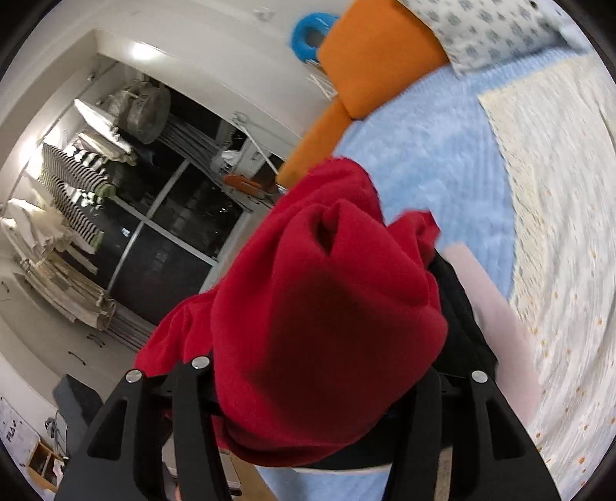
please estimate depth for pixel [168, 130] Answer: 2.0 metres.
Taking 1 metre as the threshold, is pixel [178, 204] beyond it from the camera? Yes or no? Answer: Yes.
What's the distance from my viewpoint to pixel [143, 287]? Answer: 2.0 metres.
